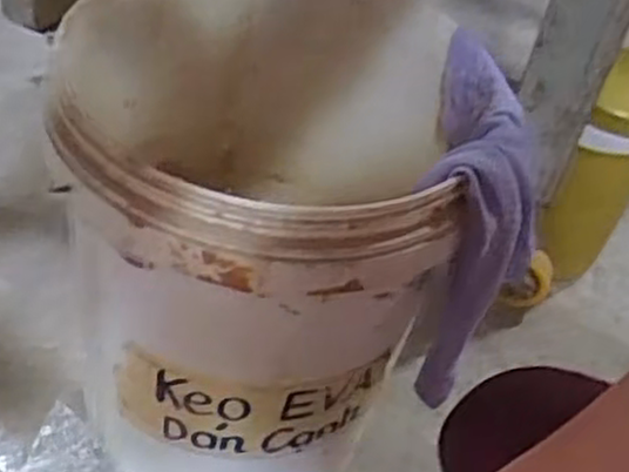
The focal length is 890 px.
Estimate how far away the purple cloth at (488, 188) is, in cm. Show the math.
Opposite edges: (453, 33), (448, 397)
Actual size ~ 26.7 cm
Apparent size = sqrt((453 - 448)**2 + (397 - 33)**2) = 364 px
Distance from the camera = focal length * actual size / apparent size = 890 * 26.7 / 364 = 65.3 cm
